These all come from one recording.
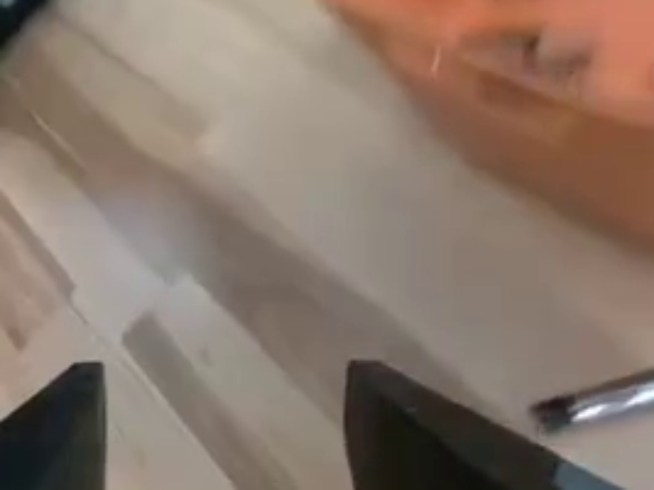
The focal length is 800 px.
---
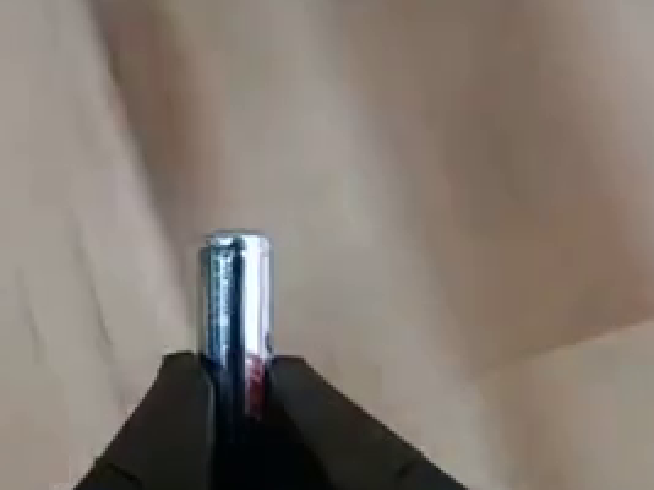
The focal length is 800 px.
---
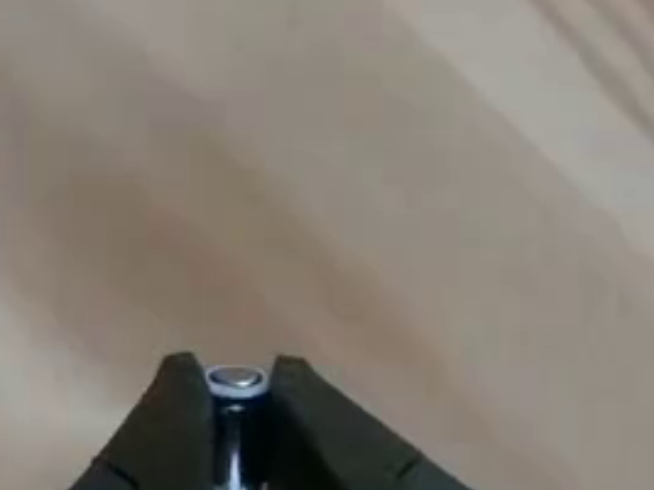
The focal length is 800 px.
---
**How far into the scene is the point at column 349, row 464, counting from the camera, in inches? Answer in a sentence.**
The point at column 349, row 464 is at a depth of 2.9 inches.

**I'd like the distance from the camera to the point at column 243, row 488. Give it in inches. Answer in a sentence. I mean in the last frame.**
The depth of the point at column 243, row 488 is 3.8 inches.

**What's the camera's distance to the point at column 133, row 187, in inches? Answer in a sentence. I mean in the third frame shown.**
Seen from the camera, the point at column 133, row 187 lies at a depth of 5.1 inches.

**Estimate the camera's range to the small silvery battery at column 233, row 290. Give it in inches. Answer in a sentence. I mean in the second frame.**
The camera sees the small silvery battery at column 233, row 290 at a depth of 3.7 inches.

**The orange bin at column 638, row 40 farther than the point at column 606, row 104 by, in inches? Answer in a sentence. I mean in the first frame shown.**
Along the optical axis, the orange bin at column 638, row 40 is offset behind the point at column 606, row 104 by 5.2 inches.

